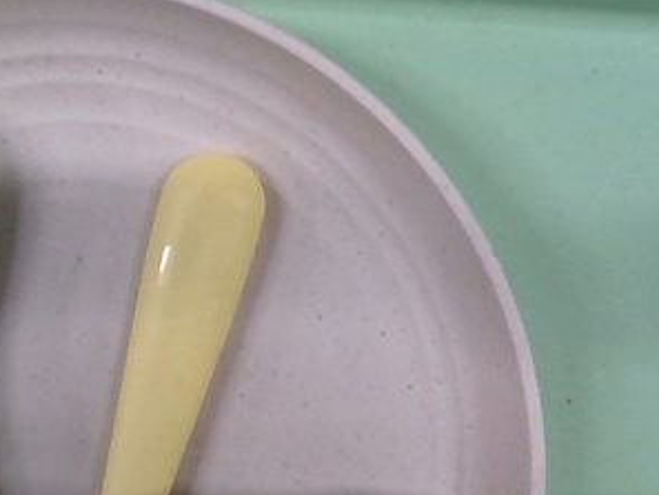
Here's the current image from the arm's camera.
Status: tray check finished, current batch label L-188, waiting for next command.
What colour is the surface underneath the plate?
The surface under the plate is light green.
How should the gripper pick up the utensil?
Close gently around the sides of its handle and lift it straight up.
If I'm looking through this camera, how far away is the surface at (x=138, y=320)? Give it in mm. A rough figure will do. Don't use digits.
One hundred eighty-five millimetres
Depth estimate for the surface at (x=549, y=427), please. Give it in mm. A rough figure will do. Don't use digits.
One hundred ninety-one millimetres
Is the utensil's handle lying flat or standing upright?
Lying flat
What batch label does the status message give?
L-188
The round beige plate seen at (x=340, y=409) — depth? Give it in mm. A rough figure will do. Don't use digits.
One hundred ninety-two millimetres
